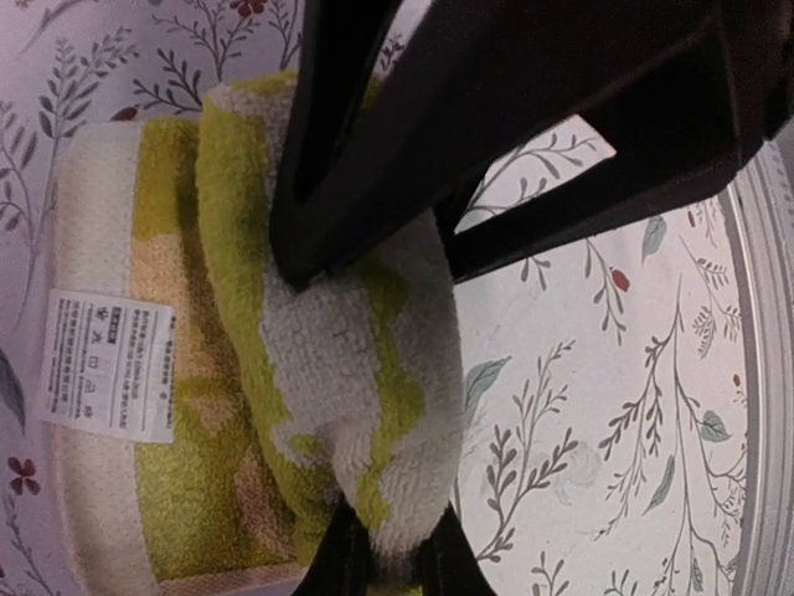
(1) The white label at column 109, row 365 right of the gripper?
Solution: no
(2) How far must you still advance to be level with the white label at column 109, row 365 in centimeters? Leave out the unit.
Solution: 0.9
(3) Relative to my fingertips, how far to the side is the roll at column 361, row 374 in centimeters?
Solution: left: 0.6
(4) Identify whether the end effector should move up or down in the wrist image to point at the white label at column 109, row 365.
Solution: up
